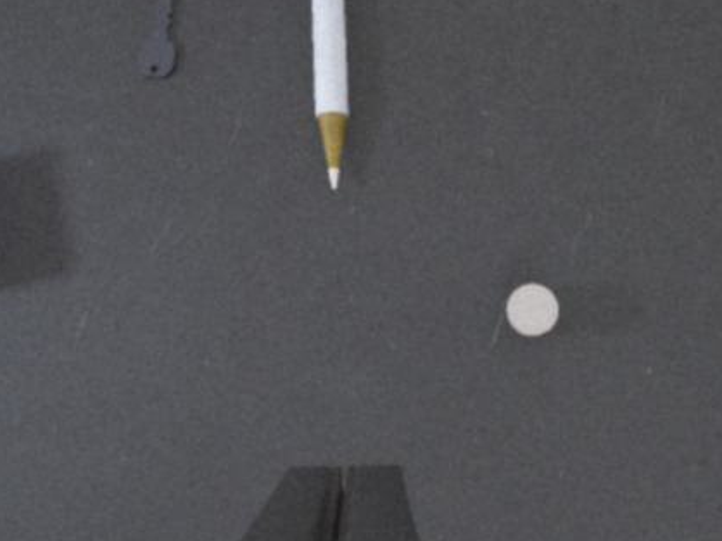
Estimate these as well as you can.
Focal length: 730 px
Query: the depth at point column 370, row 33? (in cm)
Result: 33.9 centimetres.
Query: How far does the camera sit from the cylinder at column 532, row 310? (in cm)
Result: 28.9 centimetres.
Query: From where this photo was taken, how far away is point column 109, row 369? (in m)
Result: 0.349 metres.
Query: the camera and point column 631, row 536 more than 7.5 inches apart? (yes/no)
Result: Yes.
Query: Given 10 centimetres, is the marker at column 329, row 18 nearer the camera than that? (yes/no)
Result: No.
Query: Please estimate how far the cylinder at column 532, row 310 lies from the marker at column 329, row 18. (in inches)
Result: 6.3 inches.
